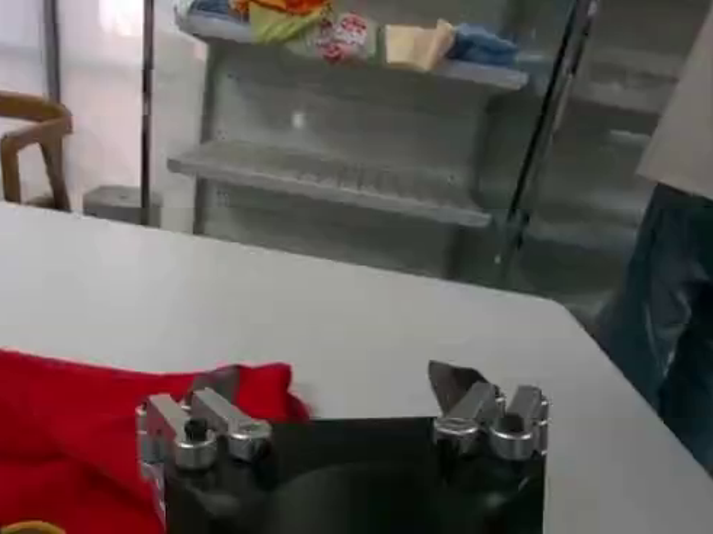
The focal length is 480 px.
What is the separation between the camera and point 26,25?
1741 mm

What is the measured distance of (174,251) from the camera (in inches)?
23.14

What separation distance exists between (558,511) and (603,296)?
1.14 meters

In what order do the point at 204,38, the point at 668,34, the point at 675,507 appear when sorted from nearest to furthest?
the point at 675,507, the point at 668,34, the point at 204,38

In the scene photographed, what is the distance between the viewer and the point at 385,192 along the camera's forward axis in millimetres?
1360

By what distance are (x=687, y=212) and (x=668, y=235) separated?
0.204 ft

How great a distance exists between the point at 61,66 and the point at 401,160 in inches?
53.47

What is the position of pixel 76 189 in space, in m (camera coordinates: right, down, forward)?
(-1.177, -0.326, 1.943)

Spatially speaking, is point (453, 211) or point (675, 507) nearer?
point (675, 507)

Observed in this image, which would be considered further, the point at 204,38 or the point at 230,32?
the point at 204,38

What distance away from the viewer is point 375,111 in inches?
61.78

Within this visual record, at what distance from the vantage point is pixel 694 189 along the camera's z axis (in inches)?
43.62

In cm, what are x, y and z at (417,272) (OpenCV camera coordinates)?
(21.3, 1.9, 172.7)

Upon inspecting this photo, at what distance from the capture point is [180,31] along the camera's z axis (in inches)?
49.47

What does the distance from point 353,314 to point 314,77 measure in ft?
4.00

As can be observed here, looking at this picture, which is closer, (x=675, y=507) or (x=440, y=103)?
(x=675, y=507)

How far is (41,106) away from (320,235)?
110.5cm

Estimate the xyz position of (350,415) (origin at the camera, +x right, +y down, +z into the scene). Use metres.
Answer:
(-0.005, 0.114, 0.368)

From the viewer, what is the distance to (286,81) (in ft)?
5.08

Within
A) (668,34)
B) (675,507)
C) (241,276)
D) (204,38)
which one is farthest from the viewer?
(204,38)

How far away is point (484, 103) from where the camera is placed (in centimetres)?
154.8

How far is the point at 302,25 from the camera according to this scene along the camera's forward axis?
45.18 inches

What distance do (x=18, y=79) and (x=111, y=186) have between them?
0.60 m
